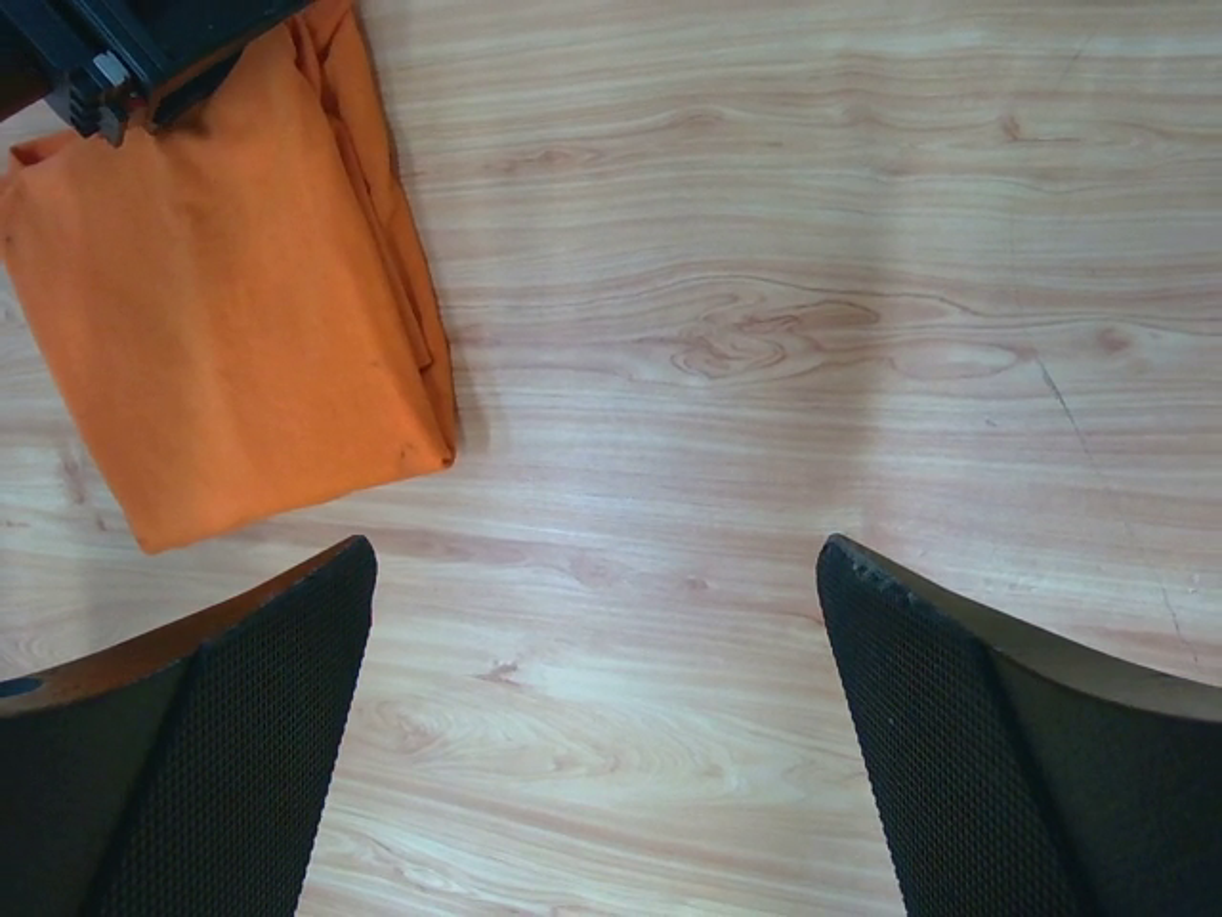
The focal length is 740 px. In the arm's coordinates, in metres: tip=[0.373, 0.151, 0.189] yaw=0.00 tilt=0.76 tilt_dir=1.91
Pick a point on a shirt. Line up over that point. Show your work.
Shirt: pixel (231, 325)
Going straight down, the gripper lands at: (724, 444)
Gap right in the image: about -0.216 m
Gap up in the image: about 0.049 m
Image right, in the arm's axes = (cos(yaw), sin(yaw)) = (cos(0.00), sin(0.00)) = (1.000, 0.000)
Image up, in the arm's axes = (-sin(yaw), cos(yaw)) = (0.000, 1.000)
Move = gap right * image right + gap up * image up = -0.216 * (1.000, 0.000) + 0.049 * (0.000, 1.000) = (-0.216, 0.049) m
Goal = tip + move = (0.373, 0.151) + (-0.216, 0.049) = (0.157, 0.200) m
Distance to move = sqrt((-0.216)^2 + 0.049^2) = 0.221 m
Already lined up (within 0.02 m)? 0.221 >= 0.02, so no
